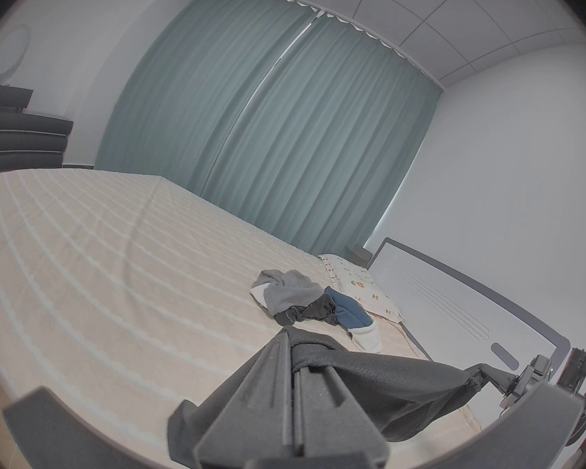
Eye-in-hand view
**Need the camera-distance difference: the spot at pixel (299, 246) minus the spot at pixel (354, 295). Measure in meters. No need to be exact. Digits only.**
0.9

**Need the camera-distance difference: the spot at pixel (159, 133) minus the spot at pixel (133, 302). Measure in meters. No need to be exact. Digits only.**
1.1

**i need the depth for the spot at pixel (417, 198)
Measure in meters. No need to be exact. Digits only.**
1.4

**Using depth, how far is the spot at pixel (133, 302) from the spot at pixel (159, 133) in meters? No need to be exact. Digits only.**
1.9

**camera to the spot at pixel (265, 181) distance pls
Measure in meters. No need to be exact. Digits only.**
1.6

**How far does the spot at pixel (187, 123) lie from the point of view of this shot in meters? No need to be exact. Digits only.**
1.4

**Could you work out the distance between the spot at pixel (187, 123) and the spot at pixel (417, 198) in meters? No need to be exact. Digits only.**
2.2

